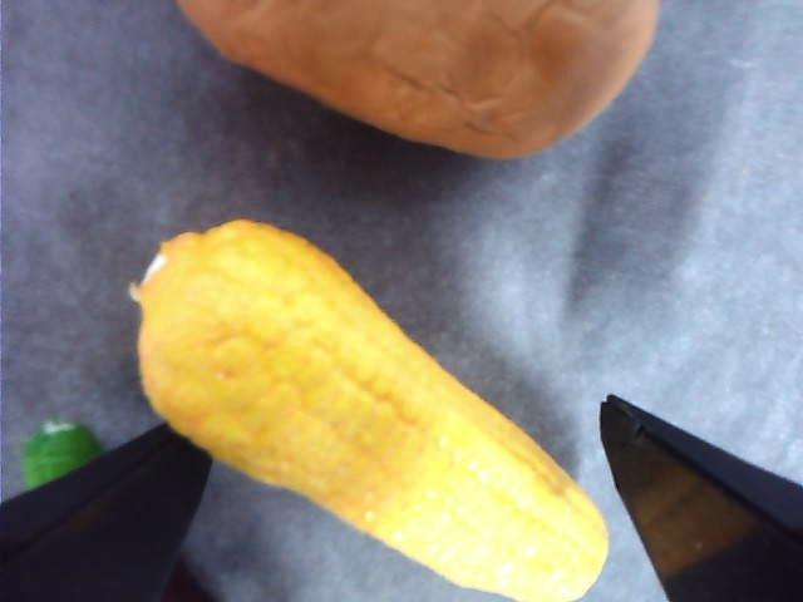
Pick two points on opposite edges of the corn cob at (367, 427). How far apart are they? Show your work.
Actual span ≈ 3.8 cm
Endpoints: (315, 501), (423, 350)
Span in the image = √((423 − 315)² + (501 − 350)²) = 186 px
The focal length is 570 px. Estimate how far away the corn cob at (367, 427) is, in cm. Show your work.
Depth = focal length × actual span / span in the image = 570 × 3.8 / 186 = 11.6 cm
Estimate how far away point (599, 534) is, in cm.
14.2
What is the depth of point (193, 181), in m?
0.130
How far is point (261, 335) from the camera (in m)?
0.103
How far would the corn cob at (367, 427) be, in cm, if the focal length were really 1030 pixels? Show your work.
Depth = focal length × actual span / span in the image = 1030 × 3.8 / 186 = 21.0 cm
